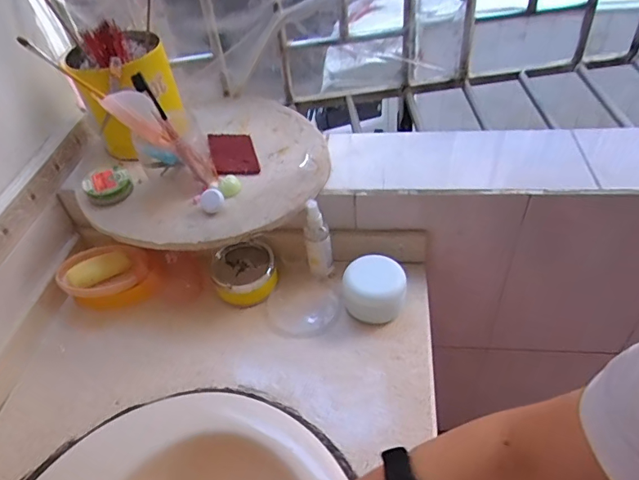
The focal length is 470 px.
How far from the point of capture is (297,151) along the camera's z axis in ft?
2.530

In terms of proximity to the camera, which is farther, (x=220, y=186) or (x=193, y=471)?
(x=220, y=186)

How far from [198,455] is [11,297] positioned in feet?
1.161

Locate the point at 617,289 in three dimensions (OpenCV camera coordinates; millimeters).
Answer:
(505, 84, 798)

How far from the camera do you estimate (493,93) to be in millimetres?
1001

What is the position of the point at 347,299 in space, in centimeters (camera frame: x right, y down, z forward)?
(4.1, 8.6, 68.4)

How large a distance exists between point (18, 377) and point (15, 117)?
1.240 feet

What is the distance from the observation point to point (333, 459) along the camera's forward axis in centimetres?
55.6

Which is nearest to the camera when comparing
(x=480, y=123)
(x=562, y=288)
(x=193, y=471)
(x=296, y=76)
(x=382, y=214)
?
(x=193, y=471)

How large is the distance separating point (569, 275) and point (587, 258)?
0.156ft

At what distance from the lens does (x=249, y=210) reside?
674 mm

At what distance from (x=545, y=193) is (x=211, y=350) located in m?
0.530

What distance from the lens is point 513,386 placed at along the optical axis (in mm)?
979

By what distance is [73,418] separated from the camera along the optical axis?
62.4cm

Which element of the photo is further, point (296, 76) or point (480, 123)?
point (480, 123)

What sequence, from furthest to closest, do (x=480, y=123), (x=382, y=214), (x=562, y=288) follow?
1. (x=480, y=123)
2. (x=562, y=288)
3. (x=382, y=214)

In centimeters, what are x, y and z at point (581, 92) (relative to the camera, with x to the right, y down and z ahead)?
(56.9, -32.1, 102.1)

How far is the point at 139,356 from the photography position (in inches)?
26.39

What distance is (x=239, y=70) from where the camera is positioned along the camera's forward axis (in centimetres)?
91.5

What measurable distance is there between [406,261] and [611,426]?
1.679 feet

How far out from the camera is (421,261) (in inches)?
30.15

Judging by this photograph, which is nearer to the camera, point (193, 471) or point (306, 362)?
point (193, 471)

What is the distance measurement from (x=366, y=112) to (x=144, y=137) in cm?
53.5
